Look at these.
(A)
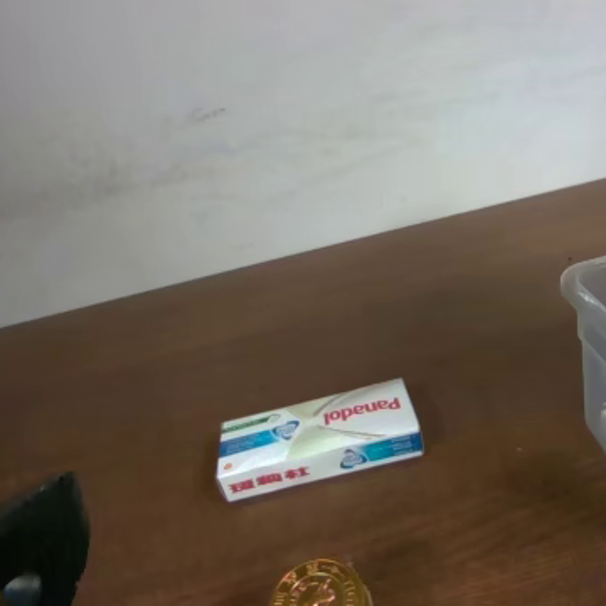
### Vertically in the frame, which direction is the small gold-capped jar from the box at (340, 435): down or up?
down

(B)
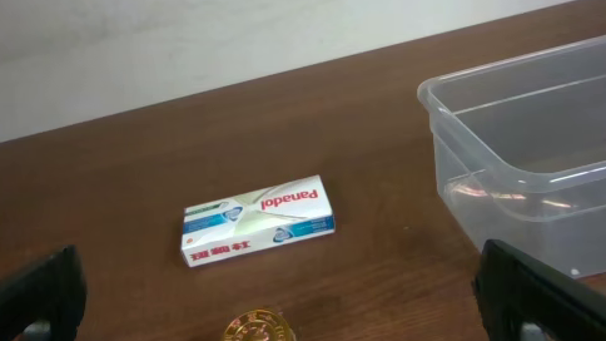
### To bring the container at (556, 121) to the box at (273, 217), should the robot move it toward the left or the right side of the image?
left

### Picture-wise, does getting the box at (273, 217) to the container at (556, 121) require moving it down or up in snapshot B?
up

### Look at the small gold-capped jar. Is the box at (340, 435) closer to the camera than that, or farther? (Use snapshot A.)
farther

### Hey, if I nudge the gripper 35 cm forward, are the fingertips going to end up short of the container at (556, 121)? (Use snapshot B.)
No.

